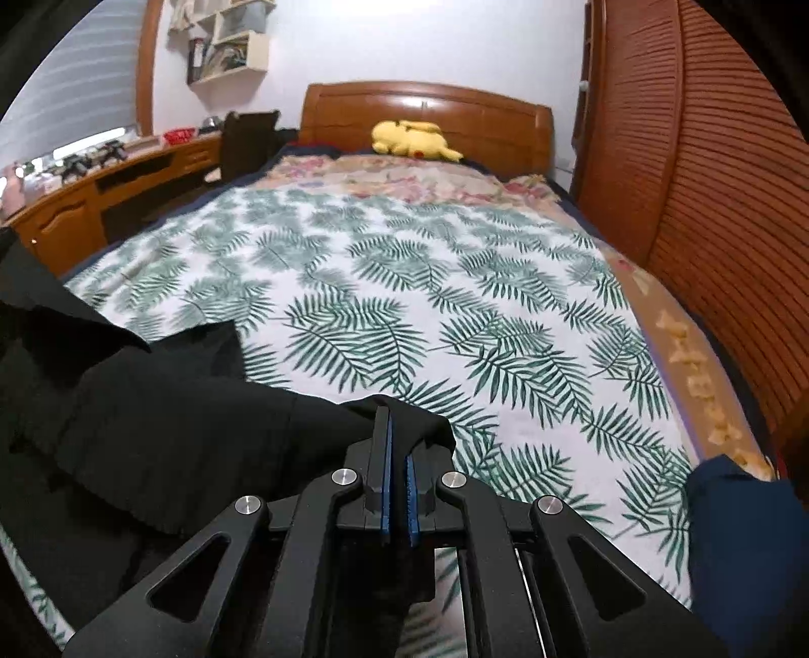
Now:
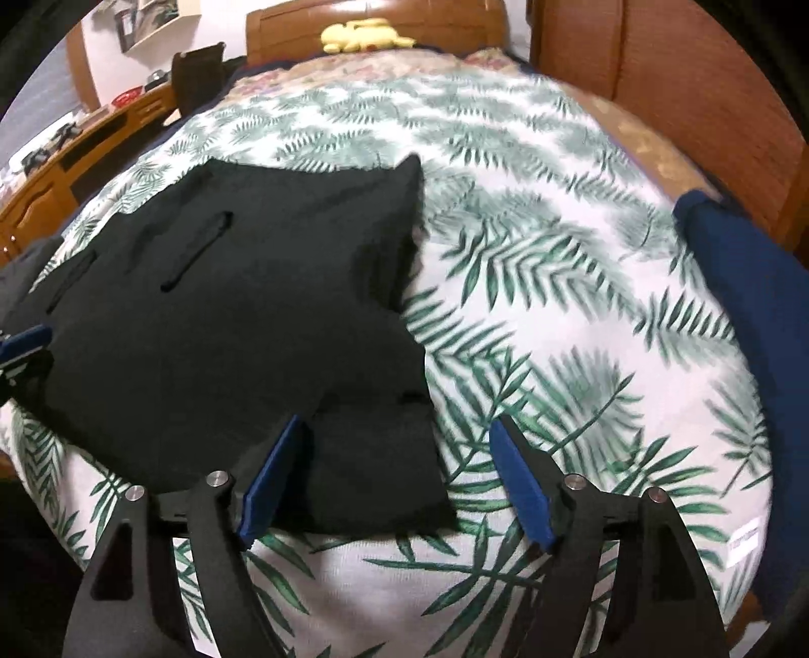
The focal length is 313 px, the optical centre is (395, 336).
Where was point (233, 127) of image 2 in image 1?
[260, 234]
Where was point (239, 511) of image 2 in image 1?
on the gripper
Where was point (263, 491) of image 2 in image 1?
on the gripper
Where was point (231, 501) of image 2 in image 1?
on the gripper
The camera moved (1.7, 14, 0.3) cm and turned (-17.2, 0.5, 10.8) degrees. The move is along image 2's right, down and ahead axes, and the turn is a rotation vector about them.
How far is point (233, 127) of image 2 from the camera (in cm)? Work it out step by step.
Match in image 1: (260, 234)
Lens distortion: too large to triangulate
Depth by eye: about 52.4 cm
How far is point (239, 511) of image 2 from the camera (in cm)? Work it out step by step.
Match in image 1: it moves with the camera, so can't triangulate
Depth by eye: about 6.1 cm
